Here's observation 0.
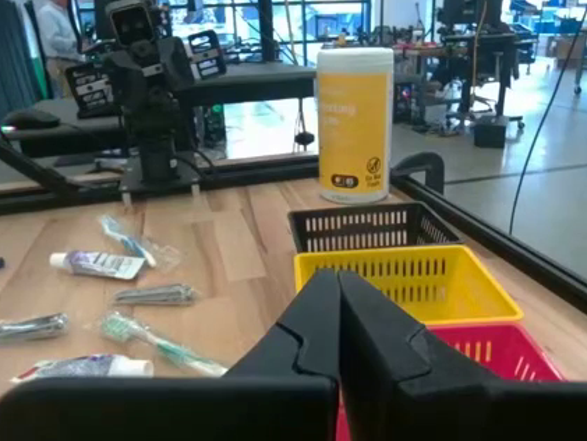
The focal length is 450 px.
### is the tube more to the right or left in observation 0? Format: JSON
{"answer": "left"}

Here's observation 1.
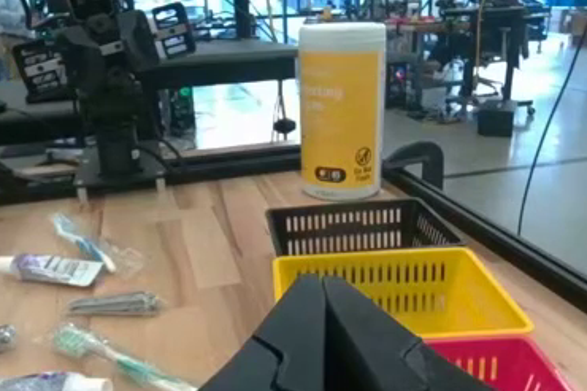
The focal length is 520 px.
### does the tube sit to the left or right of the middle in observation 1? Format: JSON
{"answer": "left"}

